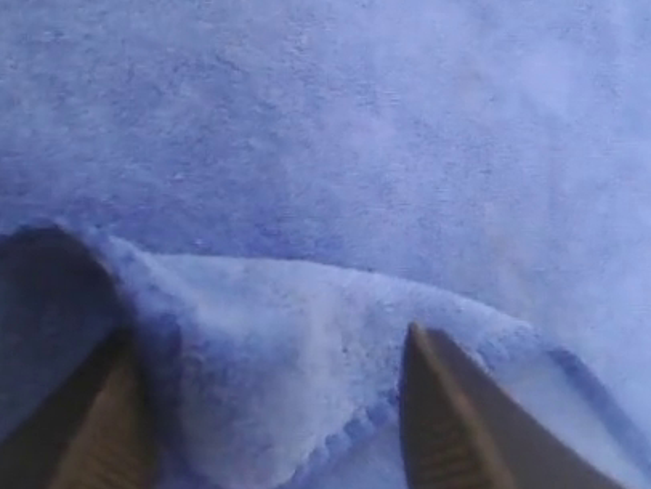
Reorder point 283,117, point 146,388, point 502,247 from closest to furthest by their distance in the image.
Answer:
point 146,388
point 283,117
point 502,247

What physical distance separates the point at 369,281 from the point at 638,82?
98 mm

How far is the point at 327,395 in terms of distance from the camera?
0.14m

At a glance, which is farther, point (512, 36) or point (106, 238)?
point (512, 36)

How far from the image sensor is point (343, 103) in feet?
0.49

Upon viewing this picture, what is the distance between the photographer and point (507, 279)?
0.17 metres

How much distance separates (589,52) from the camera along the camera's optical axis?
0.19 metres

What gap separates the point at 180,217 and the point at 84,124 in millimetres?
22

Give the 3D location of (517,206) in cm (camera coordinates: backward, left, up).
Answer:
(-17.7, -4.2, 0.9)

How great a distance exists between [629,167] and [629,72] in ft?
0.08

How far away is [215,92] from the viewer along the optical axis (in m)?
0.14

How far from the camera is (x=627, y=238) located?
19.7 centimetres

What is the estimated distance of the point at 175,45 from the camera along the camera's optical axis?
131 millimetres

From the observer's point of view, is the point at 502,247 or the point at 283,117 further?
the point at 502,247

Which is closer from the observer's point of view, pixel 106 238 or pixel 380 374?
pixel 106 238

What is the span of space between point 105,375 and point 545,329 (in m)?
0.11

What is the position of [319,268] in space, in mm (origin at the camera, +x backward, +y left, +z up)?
(-145, 1, -4)

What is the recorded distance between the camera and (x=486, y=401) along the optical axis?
96 mm

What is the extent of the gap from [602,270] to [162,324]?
11.4cm

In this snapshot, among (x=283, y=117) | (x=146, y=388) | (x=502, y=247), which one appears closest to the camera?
(x=146, y=388)

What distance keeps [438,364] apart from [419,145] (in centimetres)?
6.7

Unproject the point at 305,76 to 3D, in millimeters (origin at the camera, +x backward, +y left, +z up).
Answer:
(-146, 4, 32)

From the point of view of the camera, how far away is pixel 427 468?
0.11 m
